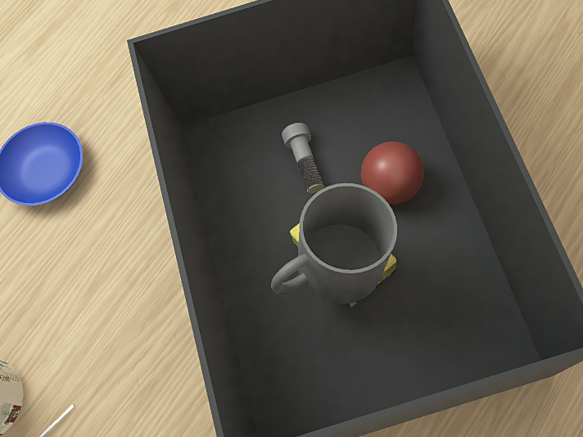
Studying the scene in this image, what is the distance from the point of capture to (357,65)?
77.4 centimetres

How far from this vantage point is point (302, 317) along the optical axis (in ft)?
2.26

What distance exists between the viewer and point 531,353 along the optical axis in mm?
650

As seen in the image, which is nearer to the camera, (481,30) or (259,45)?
(259,45)

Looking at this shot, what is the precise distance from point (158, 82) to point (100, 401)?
1.114 feet

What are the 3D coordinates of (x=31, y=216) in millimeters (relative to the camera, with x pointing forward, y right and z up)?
(774, -303, 2)

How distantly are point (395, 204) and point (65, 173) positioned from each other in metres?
0.39

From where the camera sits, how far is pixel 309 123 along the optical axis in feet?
2.53

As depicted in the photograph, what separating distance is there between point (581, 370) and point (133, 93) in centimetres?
59.5

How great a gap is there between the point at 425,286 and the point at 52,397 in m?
0.41

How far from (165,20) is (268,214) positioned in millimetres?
308

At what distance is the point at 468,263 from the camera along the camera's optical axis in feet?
2.26

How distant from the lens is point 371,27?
71.4cm

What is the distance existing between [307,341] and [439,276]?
15.4cm

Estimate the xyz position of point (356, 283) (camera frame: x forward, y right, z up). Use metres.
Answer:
(0.587, 0.058, -0.058)

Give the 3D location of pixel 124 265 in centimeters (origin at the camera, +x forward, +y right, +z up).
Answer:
(73.8, -18.7, -5.3)

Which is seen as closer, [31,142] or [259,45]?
[259,45]

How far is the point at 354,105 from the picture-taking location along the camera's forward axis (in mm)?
772

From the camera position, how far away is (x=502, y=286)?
67.6 cm

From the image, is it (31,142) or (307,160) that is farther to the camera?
(31,142)

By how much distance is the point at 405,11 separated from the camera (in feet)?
2.31
